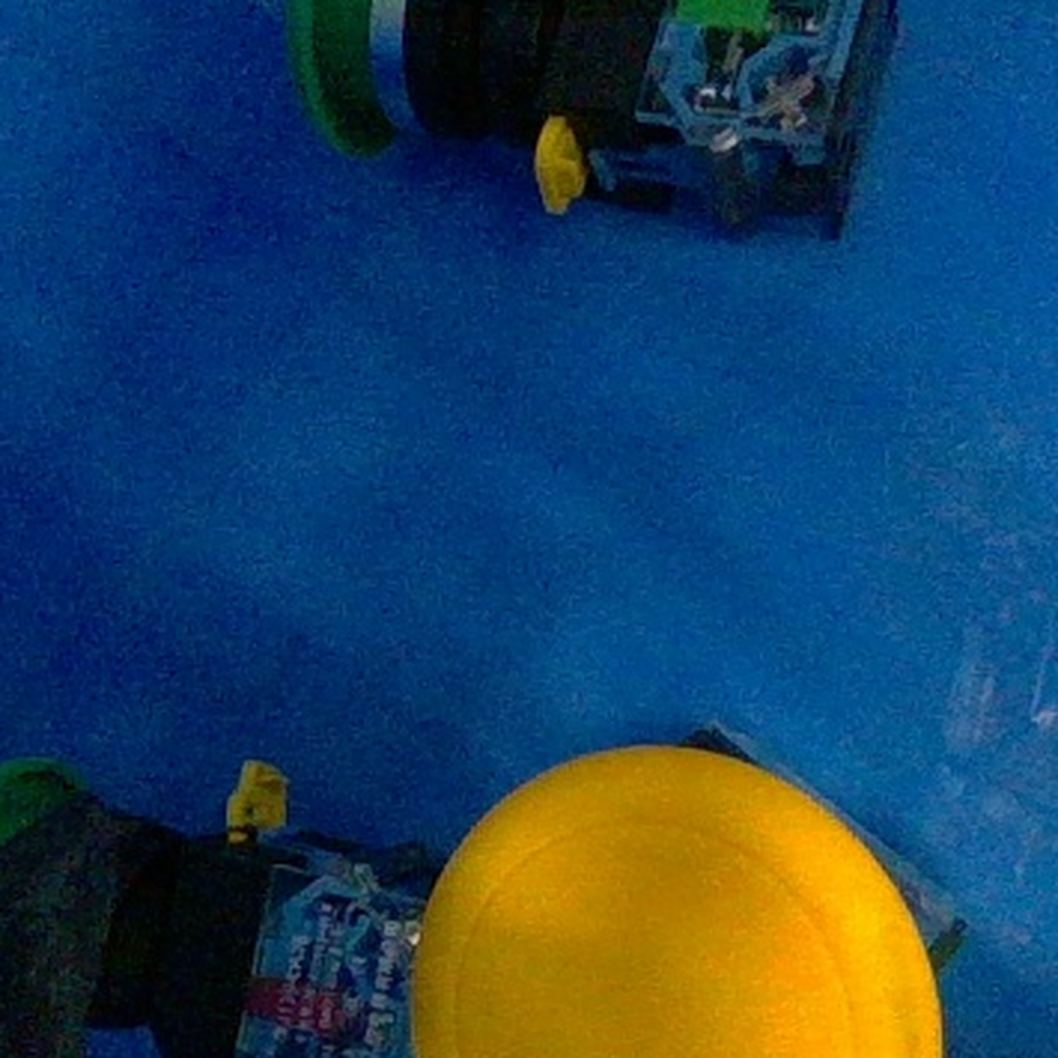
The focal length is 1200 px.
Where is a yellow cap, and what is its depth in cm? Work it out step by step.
Location: (680, 1014)
Edges: (415, 1019), (940, 1019)
Size in the image = 940 − 415 = 525 px
True size ≈ 3.6 cm
Distance = focal length × true size ÷ size in the image = 1200 × 3.6 ÷ 525 = 8.2 cm
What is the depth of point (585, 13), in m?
0.146
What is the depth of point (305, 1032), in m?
0.138
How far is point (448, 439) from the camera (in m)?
0.175
